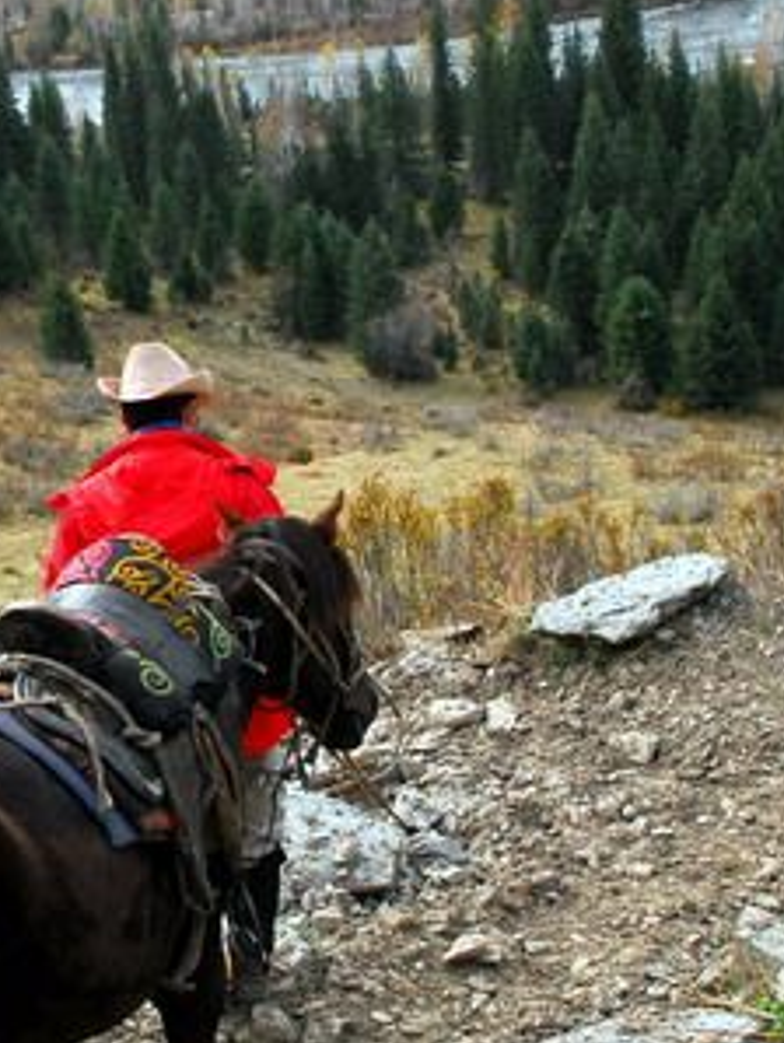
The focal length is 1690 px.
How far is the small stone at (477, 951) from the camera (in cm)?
591.8
